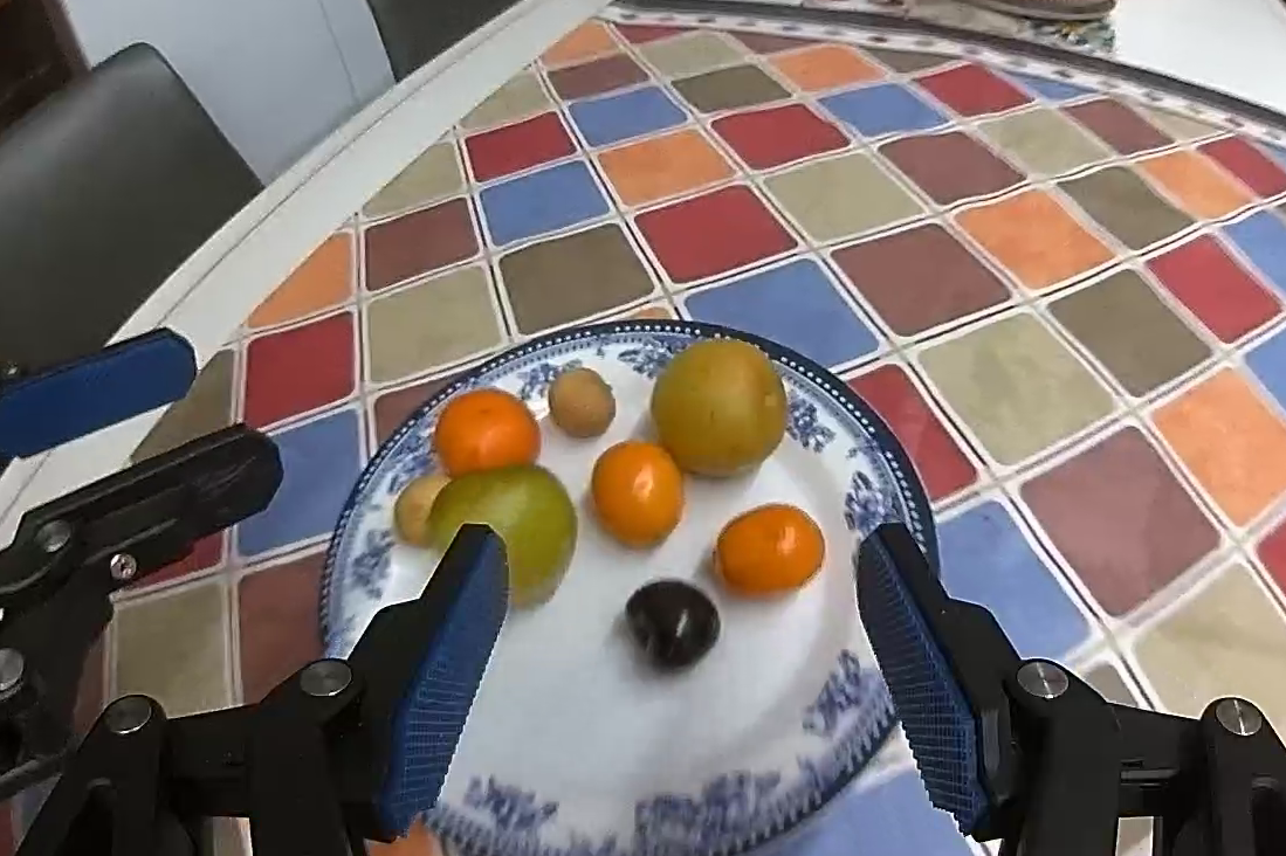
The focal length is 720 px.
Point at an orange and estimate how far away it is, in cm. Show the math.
Pixel: (635, 490)
Edges: (636, 441), (636, 547)
Span in the image = 547 - 441 = 106 px
Physical span: about 3.6 cm
Depth = focal length * physical span / span in the image = 720 * 3.6 / 106 = 24.5 cm
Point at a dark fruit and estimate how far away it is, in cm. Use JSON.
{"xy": [674, 622], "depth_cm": 20.4}
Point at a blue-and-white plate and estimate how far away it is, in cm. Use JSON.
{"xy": [597, 765], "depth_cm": 19.3}
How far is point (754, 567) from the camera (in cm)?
21.7
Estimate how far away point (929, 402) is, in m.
0.280
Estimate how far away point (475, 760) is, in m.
0.192
